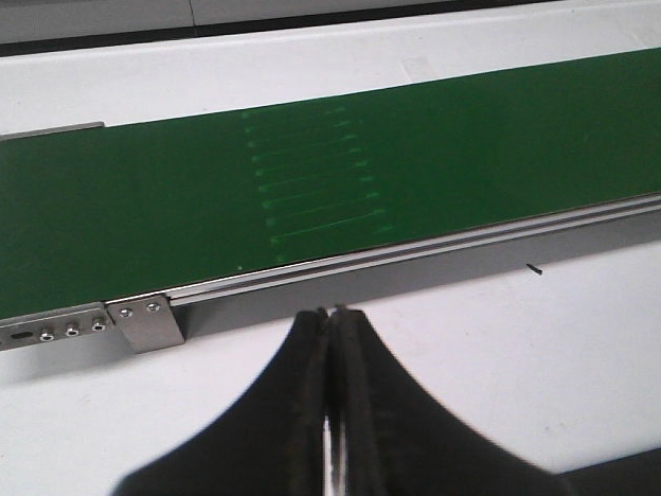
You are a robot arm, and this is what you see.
Q1. Please compare the spot at pixel (629,139) and the spot at pixel (219,434) and say which is nearer to the camera.
A1. spot at pixel (219,434)

Q2. Distance of the spot at pixel (77,49) from the lens? (Unit: cm) No need to be exact.
A2. 55

Q3. Report the point-to-point distance between the spot at pixel (111,343) and the spot at pixel (219,434). (Unit: cm) No need to be exact.
A3. 33

Q4. How far apart are the spot at pixel (629,139) and the spot at pixel (390,187) in real space, point to point? (Unit: cm) No need to be exact.
A4. 19

Q5. Give me the range from the camera to the spot at pixel (111,343). (Unit: cm) No need to be exact.
A5. 37

